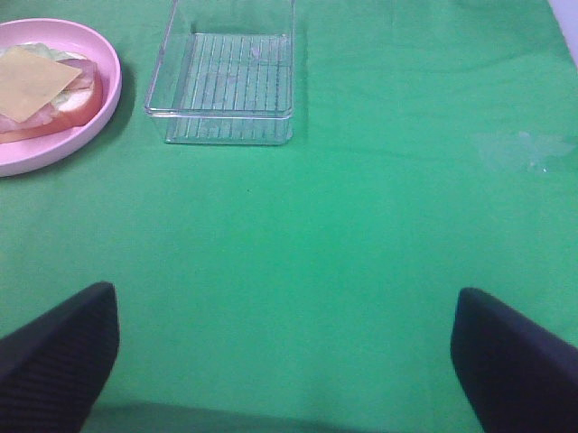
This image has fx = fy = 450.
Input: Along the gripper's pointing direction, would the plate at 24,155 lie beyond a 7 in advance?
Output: Yes.
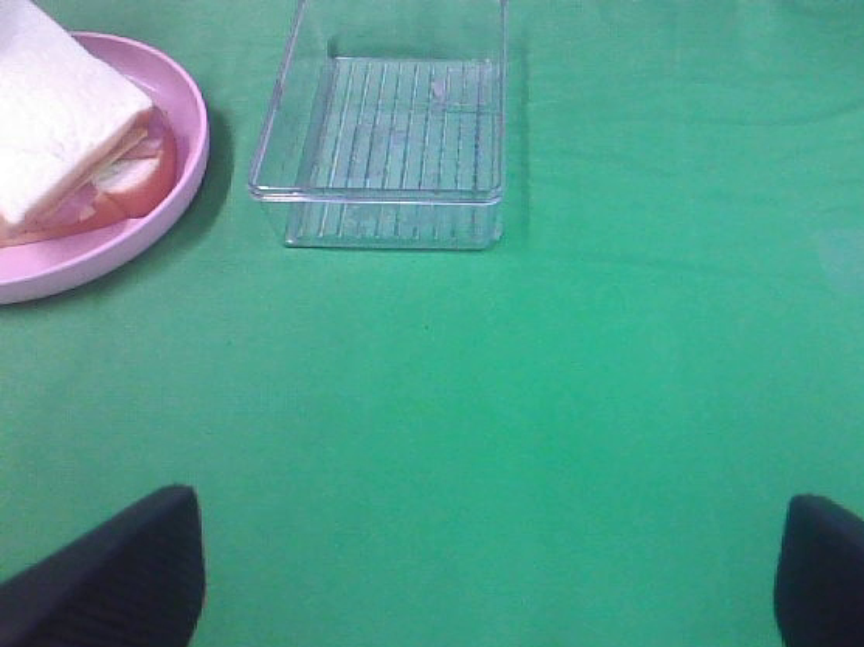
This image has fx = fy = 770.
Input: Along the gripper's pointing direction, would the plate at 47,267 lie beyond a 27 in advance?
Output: No.
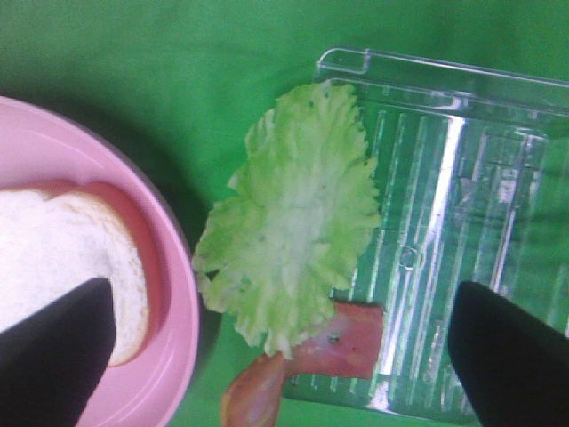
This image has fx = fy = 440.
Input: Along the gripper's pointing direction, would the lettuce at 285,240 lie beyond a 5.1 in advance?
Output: No.
